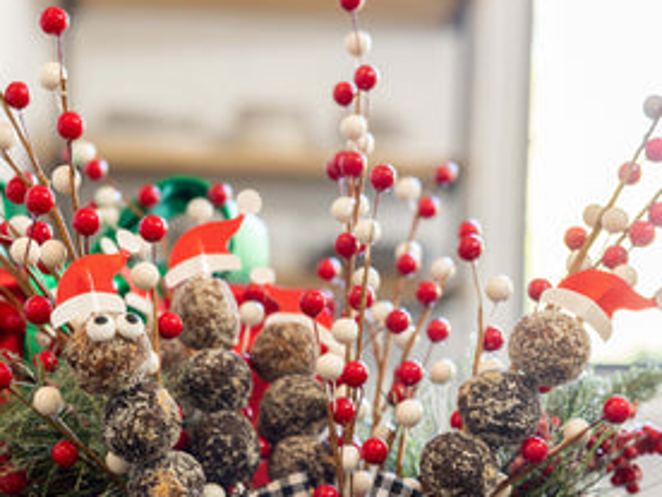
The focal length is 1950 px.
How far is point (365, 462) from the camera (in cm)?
65.8
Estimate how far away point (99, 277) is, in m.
0.637
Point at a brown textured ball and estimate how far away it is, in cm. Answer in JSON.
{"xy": [106, 361], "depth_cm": 63.1}
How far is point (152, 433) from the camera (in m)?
0.634
